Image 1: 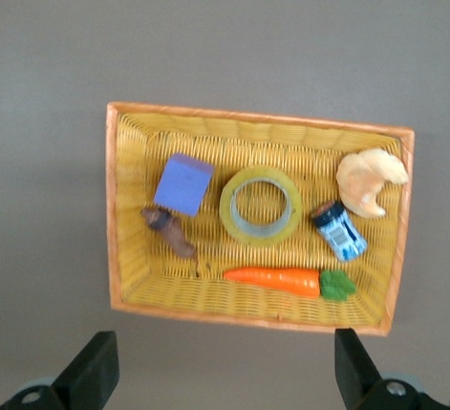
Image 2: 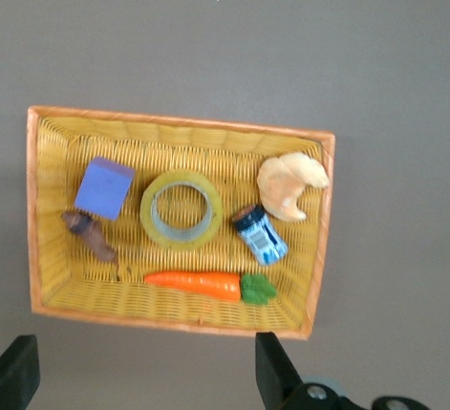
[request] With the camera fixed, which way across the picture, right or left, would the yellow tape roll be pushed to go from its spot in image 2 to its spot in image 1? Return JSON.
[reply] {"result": "right"}
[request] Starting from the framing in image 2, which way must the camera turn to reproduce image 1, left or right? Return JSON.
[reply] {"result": "left"}
